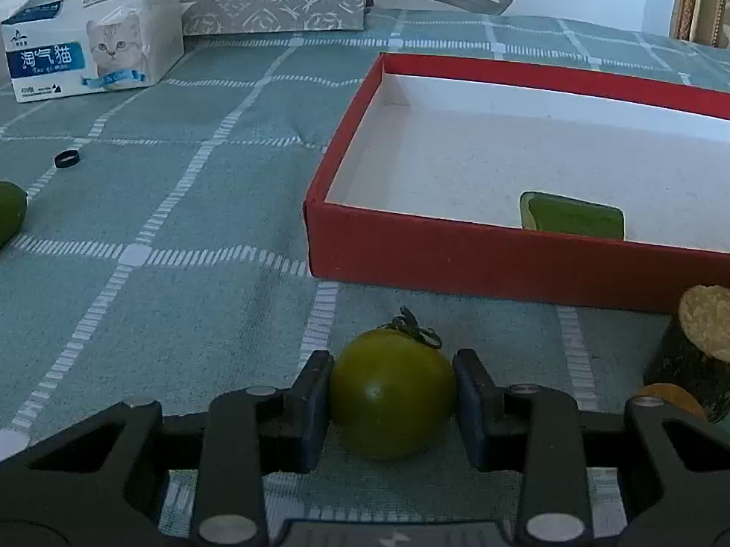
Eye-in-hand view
With the green tomato @ [391, 389] as the reference, the tissue box @ [118, 36] lies to the left in the picture.
Toward the red box @ [362, 244], the tissue box @ [118, 36] must move in the image in this vertical direction: down.
If the robot picked up the tissue box @ [118, 36], it would carry it to the red box @ [362, 244] by moving it to the right in the frame.
